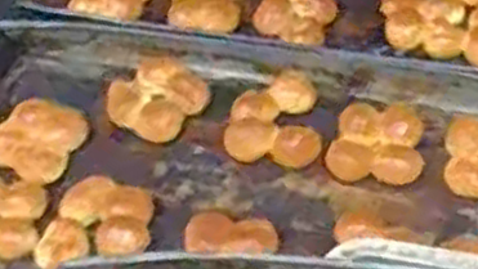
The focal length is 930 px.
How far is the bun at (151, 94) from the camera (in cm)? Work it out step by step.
Edges: (182, 62), (118, 127)
Real size ≈ 12.4 cm
Size in pixels = √((182 - 118)² + (127 - 62)²) = 91 px
Distance = focal length × real size / size in pixels = 930 × 12.4 / 91 = 126.7 cm
